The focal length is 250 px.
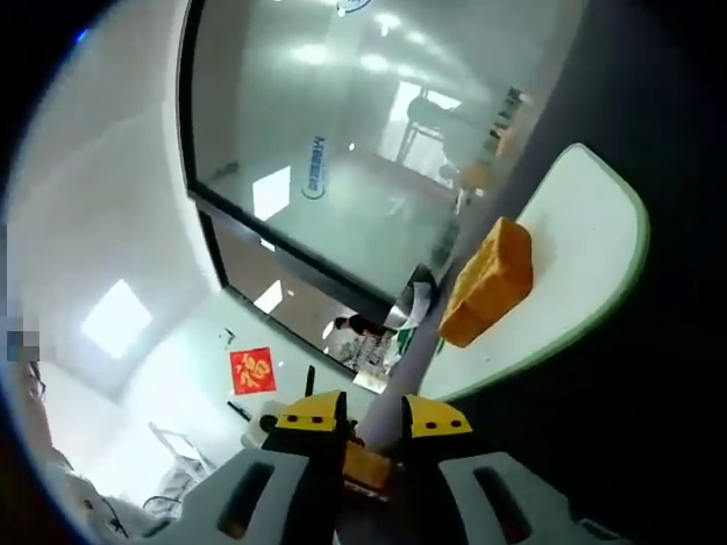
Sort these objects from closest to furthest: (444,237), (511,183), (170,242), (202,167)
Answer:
(511,183)
(444,237)
(202,167)
(170,242)

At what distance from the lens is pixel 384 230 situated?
2.632 ft

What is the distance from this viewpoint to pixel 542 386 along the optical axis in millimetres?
87

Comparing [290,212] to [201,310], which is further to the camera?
[201,310]

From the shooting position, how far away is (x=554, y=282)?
11.7 cm

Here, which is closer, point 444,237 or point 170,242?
point 444,237

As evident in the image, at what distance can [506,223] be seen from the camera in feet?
0.606

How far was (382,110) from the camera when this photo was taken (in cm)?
55.1

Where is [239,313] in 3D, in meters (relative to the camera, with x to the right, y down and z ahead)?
(-1.036, 0.331, 1.841)

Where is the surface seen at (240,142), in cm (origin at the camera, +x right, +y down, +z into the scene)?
(-52.9, -55.2, 84.4)

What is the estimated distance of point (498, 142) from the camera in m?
0.466

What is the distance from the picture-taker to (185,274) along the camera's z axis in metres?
1.537

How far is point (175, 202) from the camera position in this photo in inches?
46.77

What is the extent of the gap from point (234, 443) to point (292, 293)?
1.200 meters

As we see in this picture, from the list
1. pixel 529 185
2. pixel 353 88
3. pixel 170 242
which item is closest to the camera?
pixel 529 185

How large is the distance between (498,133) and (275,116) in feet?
2.326

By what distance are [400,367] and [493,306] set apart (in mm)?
448

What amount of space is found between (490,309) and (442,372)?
10.3 centimetres

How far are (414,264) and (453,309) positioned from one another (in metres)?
0.633

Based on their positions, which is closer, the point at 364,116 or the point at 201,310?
the point at 364,116

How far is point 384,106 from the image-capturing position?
53.9cm

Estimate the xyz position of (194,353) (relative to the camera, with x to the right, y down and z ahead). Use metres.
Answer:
(-1.360, 0.638, 1.555)

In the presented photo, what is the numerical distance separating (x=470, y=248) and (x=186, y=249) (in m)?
1.785
